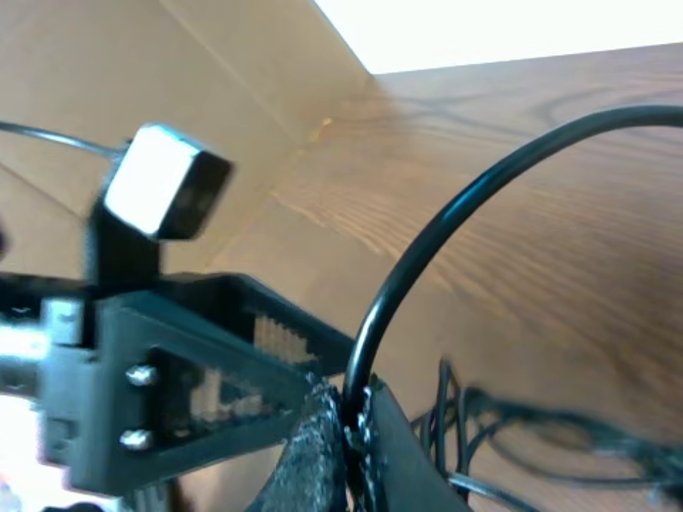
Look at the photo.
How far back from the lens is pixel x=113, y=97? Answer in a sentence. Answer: Pixel x=113, y=97 is at a depth of 0.785m.
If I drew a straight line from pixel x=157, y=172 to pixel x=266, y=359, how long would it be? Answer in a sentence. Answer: Taking depth into account, pixel x=157, y=172 and pixel x=266, y=359 are 0.086m apart.
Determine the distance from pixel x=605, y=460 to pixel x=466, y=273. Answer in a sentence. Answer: The segment joining pixel x=605, y=460 and pixel x=466, y=273 has a length of 0.214m.
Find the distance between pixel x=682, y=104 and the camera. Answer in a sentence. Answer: Along the camera's viewing axis, pixel x=682, y=104 is 0.433m out.
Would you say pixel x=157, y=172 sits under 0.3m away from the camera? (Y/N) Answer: Y
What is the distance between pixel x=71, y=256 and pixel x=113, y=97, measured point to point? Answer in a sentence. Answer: Pixel x=71, y=256 and pixel x=113, y=97 are 0.293m apart.
